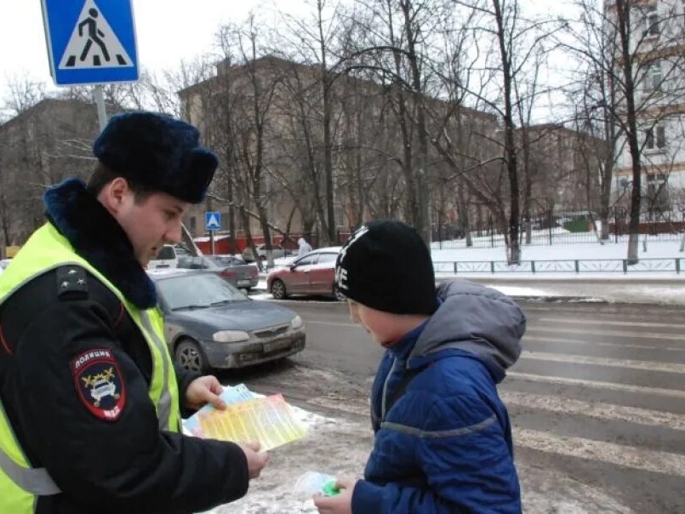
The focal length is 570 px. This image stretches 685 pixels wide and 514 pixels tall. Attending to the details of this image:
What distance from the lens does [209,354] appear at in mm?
7838

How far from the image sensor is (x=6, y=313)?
123 cm

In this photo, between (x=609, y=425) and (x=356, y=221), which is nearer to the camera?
(x=609, y=425)

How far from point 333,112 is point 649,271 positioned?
55.0 ft

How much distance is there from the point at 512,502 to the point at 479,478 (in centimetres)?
12

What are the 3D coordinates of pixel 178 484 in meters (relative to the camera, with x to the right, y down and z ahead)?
(-0.37, 0.52, 1.29)

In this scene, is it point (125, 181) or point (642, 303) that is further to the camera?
point (642, 303)

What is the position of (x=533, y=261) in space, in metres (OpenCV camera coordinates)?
(6.34, 0.15, 19.14)

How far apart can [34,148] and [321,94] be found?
30.5 meters

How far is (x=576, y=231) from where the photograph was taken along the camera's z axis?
41796 mm

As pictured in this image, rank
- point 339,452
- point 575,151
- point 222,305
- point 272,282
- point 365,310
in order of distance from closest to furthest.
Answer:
point 365,310 < point 339,452 < point 222,305 < point 272,282 < point 575,151

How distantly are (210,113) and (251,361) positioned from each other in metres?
26.8

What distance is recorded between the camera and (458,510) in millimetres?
1428

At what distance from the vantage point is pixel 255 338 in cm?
806

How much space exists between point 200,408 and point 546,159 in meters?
44.9

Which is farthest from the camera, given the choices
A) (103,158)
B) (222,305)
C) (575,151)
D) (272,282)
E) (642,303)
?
(575,151)

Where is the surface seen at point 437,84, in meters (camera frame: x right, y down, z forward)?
(3.75, -6.79, 22.57)

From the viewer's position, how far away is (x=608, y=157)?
3314 cm

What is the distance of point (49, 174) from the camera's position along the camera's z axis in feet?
142

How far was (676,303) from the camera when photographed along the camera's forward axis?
13.1 metres

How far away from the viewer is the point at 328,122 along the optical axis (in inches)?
1033

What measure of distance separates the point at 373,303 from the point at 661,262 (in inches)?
839

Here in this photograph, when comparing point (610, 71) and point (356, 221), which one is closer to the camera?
point (610, 71)
